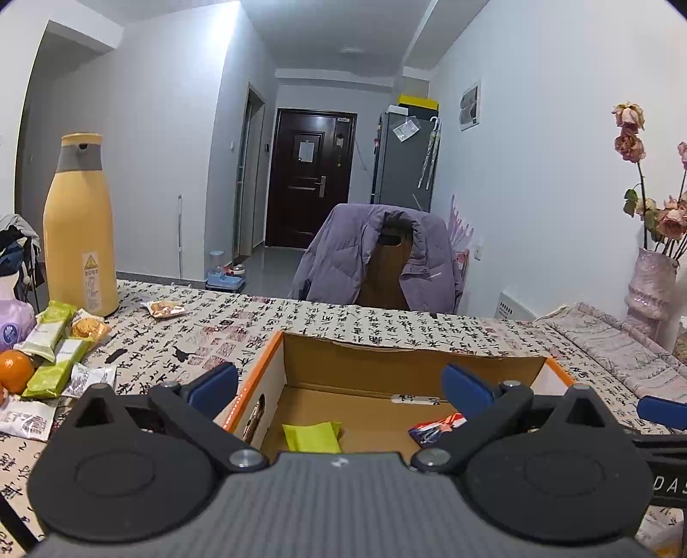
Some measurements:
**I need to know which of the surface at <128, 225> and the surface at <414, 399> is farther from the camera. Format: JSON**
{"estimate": "surface at <128, 225>"}

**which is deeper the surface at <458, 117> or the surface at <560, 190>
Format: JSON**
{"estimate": "surface at <458, 117>"}

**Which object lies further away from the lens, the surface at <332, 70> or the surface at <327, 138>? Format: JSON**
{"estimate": "surface at <327, 138>"}

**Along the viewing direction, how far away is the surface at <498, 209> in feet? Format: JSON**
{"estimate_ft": 5.2}

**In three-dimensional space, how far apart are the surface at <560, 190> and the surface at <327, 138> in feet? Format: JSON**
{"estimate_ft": 12.6}

